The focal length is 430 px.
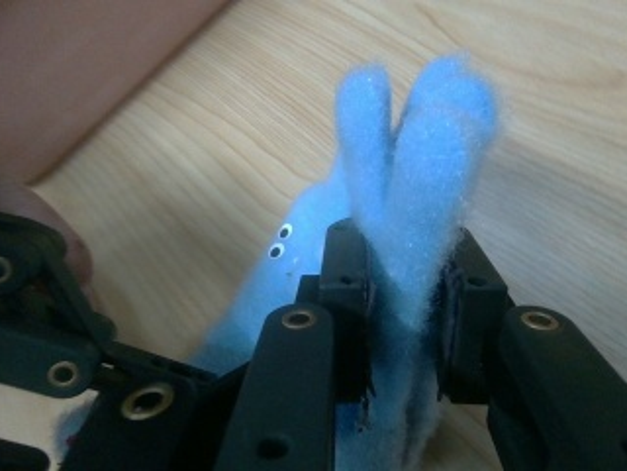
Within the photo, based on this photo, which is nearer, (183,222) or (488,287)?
(488,287)

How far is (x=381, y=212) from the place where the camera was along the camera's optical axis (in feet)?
0.286

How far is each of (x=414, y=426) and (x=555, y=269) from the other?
0.067m

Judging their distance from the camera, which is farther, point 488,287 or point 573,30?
point 573,30

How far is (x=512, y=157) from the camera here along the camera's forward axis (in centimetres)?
14.2

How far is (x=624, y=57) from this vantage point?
14.2 centimetres

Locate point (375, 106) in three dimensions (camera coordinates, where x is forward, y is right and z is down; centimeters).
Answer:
(8.6, 1.3, -2.6)

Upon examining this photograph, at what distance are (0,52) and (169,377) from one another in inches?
8.11

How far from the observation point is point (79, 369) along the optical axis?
0.281 ft

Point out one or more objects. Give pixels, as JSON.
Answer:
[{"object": "sock", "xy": [428, 128]}]

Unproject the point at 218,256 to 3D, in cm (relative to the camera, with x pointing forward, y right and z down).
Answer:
(17.5, -3.7, 0.8)

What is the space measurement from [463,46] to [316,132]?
0.072 m

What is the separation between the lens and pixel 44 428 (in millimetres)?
171

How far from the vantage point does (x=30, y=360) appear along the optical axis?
0.083 m

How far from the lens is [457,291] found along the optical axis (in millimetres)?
75

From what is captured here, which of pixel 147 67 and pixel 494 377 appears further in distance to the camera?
pixel 147 67

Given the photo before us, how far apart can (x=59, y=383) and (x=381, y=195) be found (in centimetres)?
7.2

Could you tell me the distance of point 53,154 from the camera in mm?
240
